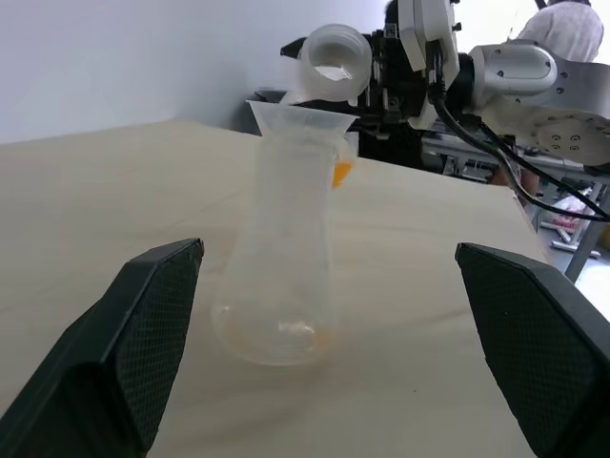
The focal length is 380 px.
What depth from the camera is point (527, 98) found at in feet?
0.822

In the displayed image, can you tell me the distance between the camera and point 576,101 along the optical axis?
9.69 inches

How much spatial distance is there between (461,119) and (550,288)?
22.7cm

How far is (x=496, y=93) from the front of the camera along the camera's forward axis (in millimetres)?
250

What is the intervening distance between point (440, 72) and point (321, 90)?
0.252 feet

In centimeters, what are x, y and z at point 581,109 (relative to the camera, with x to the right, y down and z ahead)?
(18.3, -8.0, 24.5)

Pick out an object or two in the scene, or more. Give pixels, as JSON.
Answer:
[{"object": "small clear plastic funnel", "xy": [302, 118]}]

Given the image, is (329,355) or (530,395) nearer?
(530,395)

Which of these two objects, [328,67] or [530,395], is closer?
[530,395]

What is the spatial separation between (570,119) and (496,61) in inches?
2.62

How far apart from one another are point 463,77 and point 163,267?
24.4 centimetres

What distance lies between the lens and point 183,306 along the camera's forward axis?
86mm

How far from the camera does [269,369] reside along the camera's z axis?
0.202m

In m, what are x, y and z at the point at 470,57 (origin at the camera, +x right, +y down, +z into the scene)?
(0.112, -0.117, 0.251)

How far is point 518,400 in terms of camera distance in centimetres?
7.3

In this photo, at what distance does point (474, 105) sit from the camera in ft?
0.851

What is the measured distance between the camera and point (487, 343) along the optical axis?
84 millimetres
